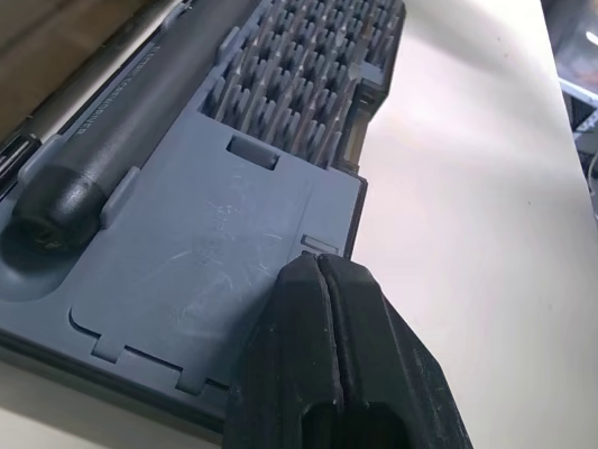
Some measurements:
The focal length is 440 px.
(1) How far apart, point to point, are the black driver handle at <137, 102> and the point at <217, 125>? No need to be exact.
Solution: 0.02 m
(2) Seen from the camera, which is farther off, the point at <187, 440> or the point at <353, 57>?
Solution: the point at <353, 57>
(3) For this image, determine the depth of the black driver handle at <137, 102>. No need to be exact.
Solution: 0.11 m
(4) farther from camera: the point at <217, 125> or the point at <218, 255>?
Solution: the point at <217, 125>
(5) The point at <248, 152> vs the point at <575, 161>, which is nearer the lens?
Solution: the point at <248, 152>
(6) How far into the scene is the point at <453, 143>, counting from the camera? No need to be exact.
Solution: 0.19 m
